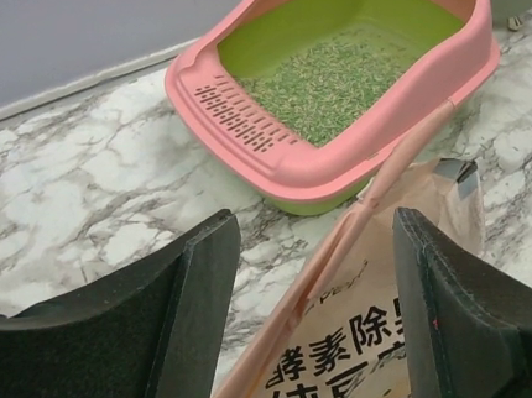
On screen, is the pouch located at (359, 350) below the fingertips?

Yep

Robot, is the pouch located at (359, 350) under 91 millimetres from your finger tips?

Nope

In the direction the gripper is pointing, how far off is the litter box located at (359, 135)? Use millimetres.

235

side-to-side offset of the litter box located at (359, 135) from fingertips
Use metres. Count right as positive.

0.029

